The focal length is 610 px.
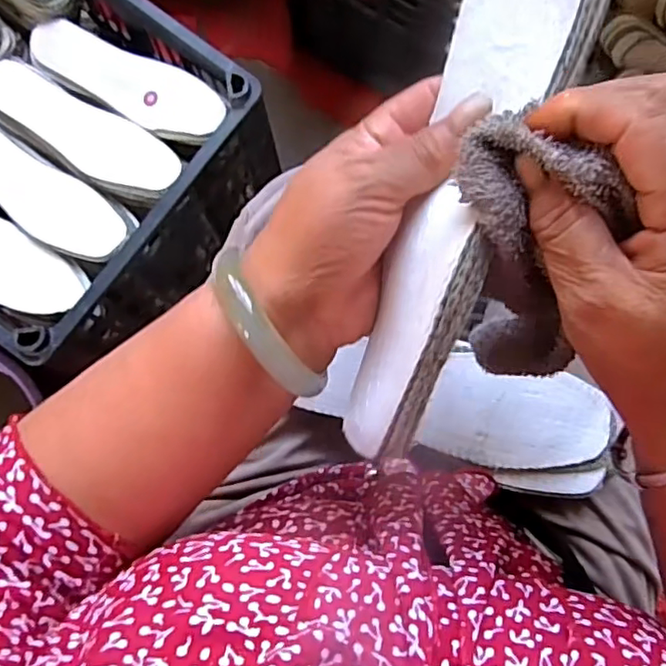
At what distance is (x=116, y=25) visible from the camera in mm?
719

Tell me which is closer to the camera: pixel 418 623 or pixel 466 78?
pixel 418 623

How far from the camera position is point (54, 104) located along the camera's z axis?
676 mm

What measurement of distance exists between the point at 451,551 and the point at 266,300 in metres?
0.140

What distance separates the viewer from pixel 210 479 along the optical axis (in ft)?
0.960

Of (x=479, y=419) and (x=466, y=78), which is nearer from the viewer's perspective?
(x=466, y=78)

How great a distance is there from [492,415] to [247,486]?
0.538ft

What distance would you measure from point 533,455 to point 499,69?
232mm

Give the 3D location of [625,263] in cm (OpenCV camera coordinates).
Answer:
(9.6, -2.2, 19.1)

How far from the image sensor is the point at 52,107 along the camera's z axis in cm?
67.6

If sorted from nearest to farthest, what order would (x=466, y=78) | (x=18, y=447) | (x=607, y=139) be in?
(x=607, y=139)
(x=466, y=78)
(x=18, y=447)

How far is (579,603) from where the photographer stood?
0.249m

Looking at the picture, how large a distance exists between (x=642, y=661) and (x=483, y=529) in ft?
0.298

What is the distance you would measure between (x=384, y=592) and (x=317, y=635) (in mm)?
44

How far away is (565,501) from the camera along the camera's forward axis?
1.264 feet

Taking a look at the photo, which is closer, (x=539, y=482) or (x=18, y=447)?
(x=18, y=447)

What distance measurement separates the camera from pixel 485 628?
8.90 inches

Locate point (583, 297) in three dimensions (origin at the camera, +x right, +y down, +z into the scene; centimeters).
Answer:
(8.3, -1.2, 19.5)

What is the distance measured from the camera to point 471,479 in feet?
1.167

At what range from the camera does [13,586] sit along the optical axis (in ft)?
0.849

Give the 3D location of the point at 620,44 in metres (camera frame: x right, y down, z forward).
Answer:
(0.401, -0.396, 0.831)

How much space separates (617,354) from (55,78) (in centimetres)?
66.8

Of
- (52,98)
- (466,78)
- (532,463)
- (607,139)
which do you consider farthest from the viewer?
(52,98)
